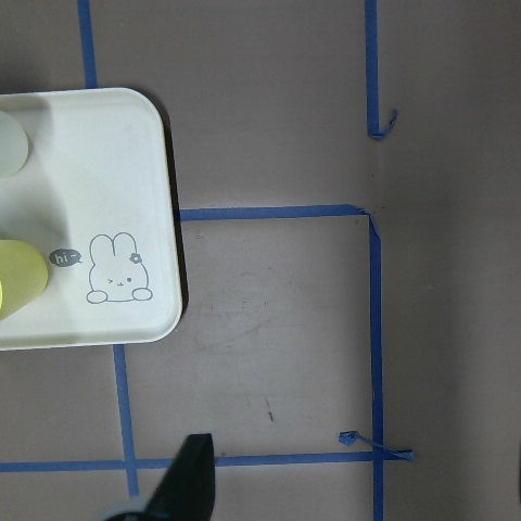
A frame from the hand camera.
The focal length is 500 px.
(1) Which side of the fingers is the paper cup @ (5,141) on, and how far over? I need it in cm.
Solution: 27.6 cm to the left
(2) Identify whether the end effector should move up or down in the wrist image to point at the paper cup @ (5,141).
Solution: up
(3) Along the viewing direction, how far away is the paper cup @ (5,141)? I need it in cm.
Solution: 40.1 cm
